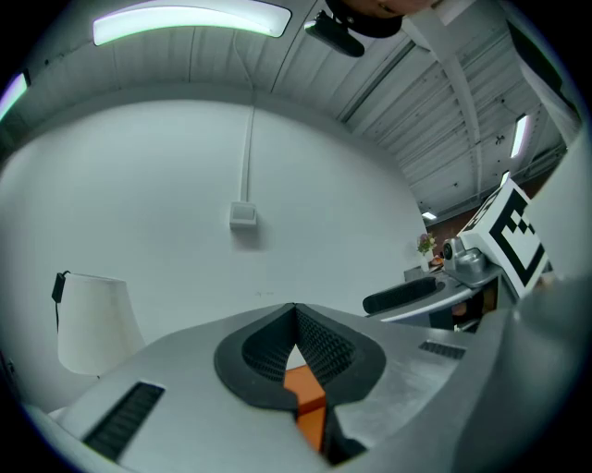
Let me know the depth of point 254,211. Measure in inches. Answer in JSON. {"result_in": 18.5}
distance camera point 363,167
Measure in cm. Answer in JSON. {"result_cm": 105.1}
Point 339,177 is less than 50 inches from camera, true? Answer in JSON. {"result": true}
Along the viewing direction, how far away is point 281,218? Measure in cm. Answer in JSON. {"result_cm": 55.8}
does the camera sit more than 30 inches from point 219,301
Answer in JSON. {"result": false}
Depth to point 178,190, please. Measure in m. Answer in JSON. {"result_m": 0.409}
